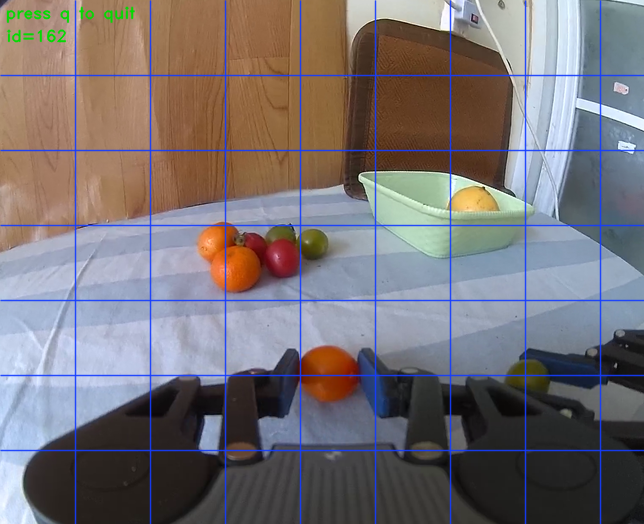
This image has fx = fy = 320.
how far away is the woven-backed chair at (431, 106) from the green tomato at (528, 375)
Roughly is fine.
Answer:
495 mm
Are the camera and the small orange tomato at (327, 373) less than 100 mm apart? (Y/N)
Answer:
N
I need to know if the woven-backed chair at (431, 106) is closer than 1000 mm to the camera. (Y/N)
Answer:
Y
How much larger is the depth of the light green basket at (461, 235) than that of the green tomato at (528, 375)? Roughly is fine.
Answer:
147 mm
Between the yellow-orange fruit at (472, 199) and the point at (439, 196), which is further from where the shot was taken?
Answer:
the point at (439, 196)
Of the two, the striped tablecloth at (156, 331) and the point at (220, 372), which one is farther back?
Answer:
the striped tablecloth at (156, 331)
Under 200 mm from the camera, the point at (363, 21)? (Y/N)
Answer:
N
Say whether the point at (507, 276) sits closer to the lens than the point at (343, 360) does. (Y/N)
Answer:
N
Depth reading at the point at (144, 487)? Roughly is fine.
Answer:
41 mm
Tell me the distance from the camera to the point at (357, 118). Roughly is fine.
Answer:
468 mm
